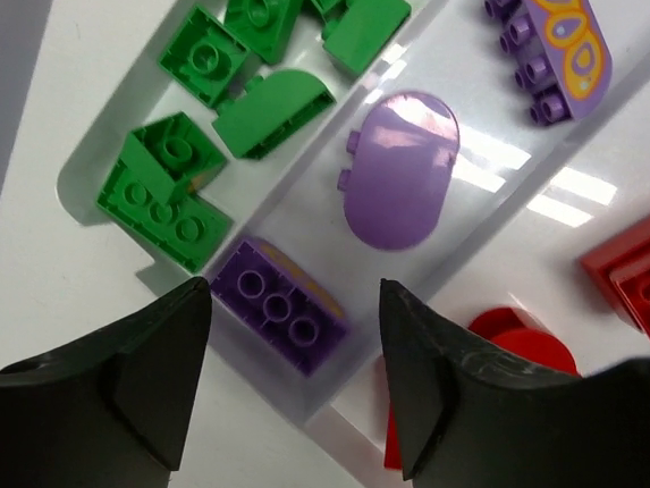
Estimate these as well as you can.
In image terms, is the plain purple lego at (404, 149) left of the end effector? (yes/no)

No

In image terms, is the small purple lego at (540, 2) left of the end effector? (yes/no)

No

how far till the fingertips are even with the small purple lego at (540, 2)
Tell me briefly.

8.4 cm from the fingertips.

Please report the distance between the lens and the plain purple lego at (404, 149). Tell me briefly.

That's 16.9 cm.

